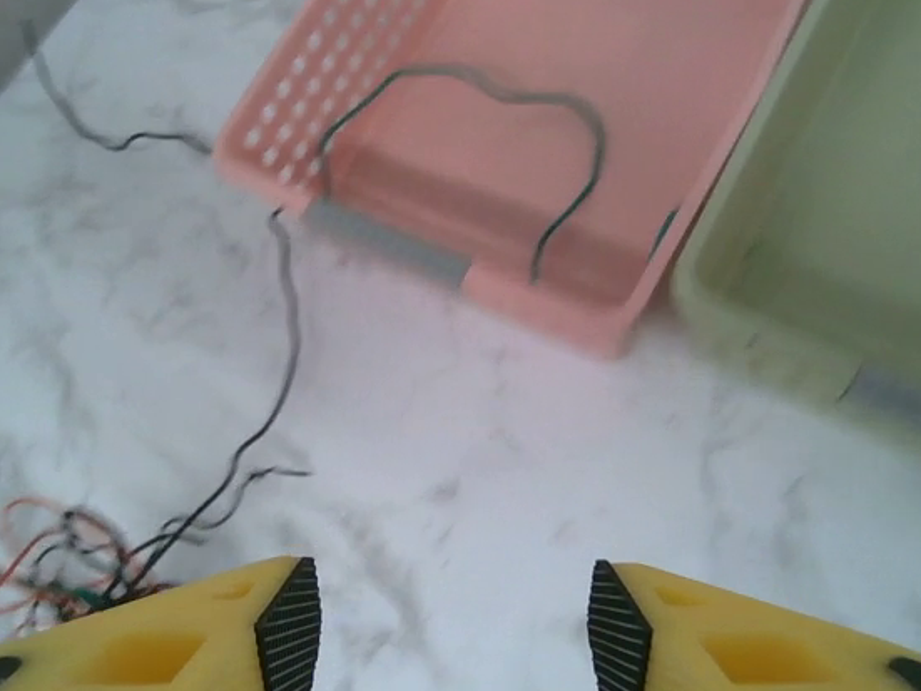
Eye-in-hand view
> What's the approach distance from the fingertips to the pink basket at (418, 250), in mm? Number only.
181
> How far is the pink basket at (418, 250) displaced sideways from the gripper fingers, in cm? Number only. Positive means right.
-1.5
